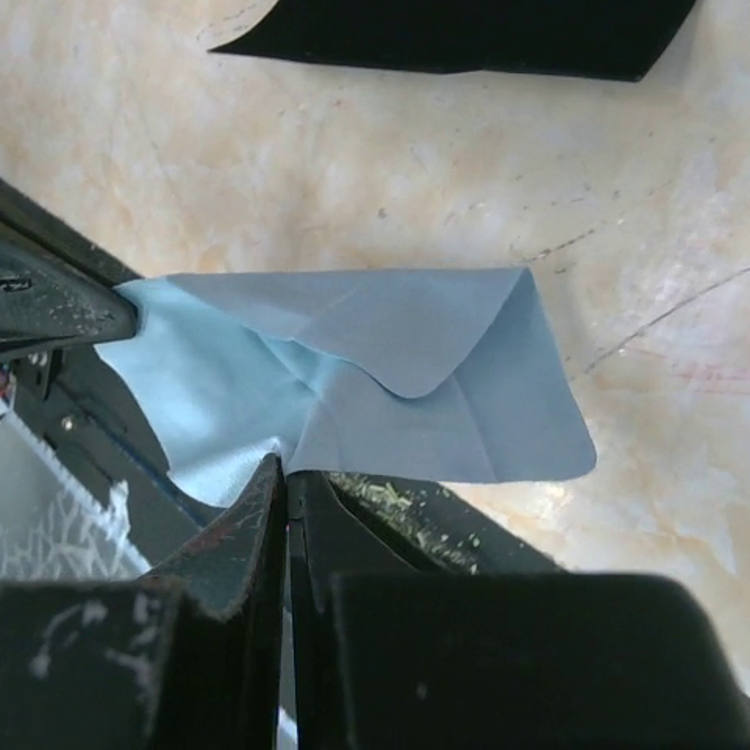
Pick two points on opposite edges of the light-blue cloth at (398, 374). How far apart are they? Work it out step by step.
Physical span ≈ 13.0 cm
Edges: (135, 395), (560, 362)
Span in pixels = sqrt((560 - 135)^2 + (395 - 362)^2) = 426 px
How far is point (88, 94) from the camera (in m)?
0.36
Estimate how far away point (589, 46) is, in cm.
16.8
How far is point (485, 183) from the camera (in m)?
0.22
